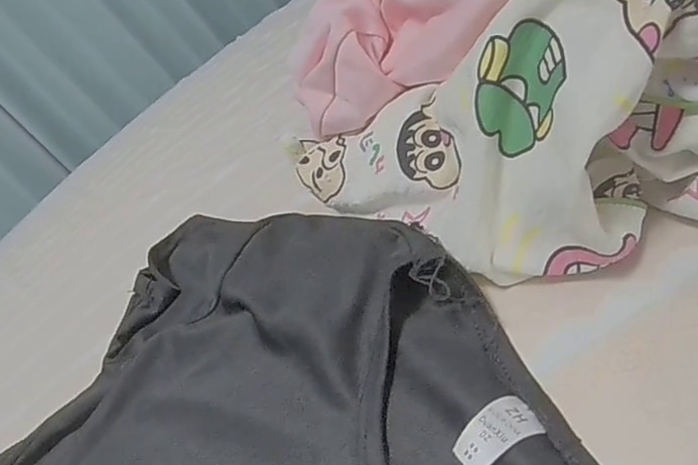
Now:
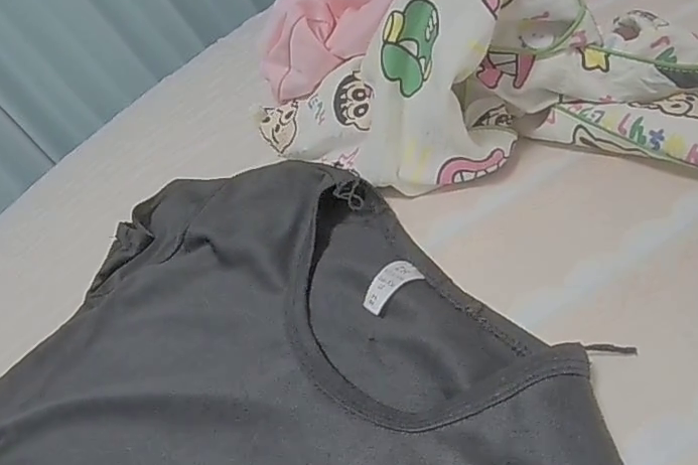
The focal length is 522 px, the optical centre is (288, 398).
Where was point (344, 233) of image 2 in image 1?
[423, 327]
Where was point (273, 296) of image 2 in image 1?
[338, 414]
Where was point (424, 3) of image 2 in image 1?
[537, 27]
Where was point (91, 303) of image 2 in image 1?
[109, 372]
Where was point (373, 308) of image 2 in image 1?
[472, 464]
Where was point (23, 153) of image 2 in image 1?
[35, 161]
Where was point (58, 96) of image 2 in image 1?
[69, 100]
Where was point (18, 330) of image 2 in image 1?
[26, 389]
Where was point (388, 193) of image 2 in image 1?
[479, 281]
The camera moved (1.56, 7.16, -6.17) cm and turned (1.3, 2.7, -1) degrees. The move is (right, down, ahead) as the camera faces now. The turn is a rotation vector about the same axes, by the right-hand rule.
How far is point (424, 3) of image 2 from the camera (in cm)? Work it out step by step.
In image 1: (537, 27)
Lens distortion: too large to triangulate
Depth by eye ≈ 22.1 cm
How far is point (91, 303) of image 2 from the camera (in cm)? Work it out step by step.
In image 1: (109, 372)
Lens distortion: too large to triangulate
Depth by eye ≈ 42.3 cm
